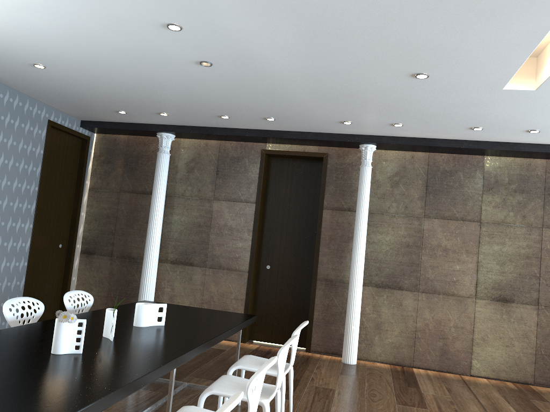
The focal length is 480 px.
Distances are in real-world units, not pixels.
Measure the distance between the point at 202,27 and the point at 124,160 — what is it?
14.1 feet

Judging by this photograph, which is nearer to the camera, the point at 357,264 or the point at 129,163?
the point at 357,264

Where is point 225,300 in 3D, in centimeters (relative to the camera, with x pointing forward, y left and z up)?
(688, 71, -136)

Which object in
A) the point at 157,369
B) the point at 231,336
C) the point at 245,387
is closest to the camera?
the point at 157,369

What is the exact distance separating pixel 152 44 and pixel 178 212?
3509 millimetres

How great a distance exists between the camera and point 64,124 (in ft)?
22.2

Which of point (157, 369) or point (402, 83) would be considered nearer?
point (157, 369)

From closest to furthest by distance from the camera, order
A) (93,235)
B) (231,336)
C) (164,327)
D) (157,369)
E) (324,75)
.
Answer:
(157,369), (164,327), (324,75), (231,336), (93,235)

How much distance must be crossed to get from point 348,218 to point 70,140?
4250 mm

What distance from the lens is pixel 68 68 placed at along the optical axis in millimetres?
4819

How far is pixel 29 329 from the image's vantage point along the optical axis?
3074 millimetres

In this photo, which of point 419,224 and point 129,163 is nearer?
point 419,224

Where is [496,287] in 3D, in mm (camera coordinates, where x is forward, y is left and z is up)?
(6193, -2874, -1065)

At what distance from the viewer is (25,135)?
6.06 m

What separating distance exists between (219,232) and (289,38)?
153 inches

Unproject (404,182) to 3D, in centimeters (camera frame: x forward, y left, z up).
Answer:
(655, -178, 32)

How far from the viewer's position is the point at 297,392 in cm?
473

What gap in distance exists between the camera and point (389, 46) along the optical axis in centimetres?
358

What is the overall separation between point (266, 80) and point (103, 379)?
3.19 m

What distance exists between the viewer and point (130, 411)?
3.79m

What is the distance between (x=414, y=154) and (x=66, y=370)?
5389mm

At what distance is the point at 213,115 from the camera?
239 inches

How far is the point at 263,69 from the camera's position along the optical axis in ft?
14.1
